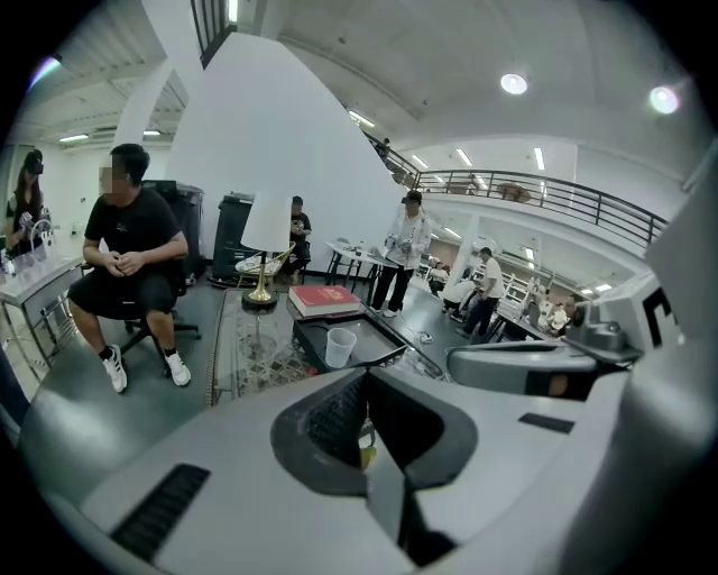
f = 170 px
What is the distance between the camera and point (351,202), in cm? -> 286.4 centimetres.
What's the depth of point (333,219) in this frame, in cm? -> 283.1 centimetres.
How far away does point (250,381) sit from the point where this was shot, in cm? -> 29.4 centimetres.
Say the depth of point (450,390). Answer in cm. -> 6.8 centimetres.
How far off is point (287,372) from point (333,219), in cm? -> 284.9 centimetres.
